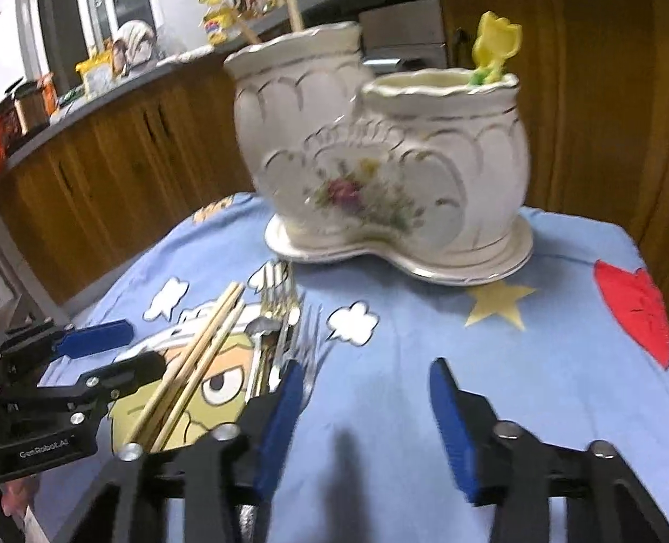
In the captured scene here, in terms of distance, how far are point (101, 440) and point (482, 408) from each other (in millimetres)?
214

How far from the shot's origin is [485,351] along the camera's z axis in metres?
0.152

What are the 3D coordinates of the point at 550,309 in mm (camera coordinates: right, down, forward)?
(121, 20, 158)

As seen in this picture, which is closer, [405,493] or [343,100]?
[405,493]

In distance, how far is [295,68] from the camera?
14.5cm

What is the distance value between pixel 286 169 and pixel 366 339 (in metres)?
0.102

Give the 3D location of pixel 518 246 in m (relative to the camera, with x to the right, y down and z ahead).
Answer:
(0.107, -0.016, 0.173)

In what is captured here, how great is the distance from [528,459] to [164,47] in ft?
6.225

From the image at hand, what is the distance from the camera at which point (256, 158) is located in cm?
17.9

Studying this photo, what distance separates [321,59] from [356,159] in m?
0.058

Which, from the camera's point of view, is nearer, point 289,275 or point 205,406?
point 205,406

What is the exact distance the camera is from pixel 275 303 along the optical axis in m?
0.214

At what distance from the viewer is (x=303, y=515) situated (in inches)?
4.32

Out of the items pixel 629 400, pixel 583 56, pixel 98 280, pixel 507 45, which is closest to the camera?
pixel 629 400

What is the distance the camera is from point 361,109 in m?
0.154

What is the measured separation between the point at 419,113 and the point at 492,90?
0.111 ft

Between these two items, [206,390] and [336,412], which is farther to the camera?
[206,390]

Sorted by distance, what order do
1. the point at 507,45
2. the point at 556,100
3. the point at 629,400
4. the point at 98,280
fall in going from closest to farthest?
the point at 629,400 → the point at 507,45 → the point at 556,100 → the point at 98,280

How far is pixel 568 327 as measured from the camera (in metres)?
0.146

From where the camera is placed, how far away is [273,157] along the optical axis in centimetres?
17.1

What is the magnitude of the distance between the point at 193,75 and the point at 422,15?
1042 mm

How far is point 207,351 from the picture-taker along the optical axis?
0.633 ft

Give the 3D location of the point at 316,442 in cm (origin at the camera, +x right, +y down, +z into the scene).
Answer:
(-1.0, 7.7, 13.6)
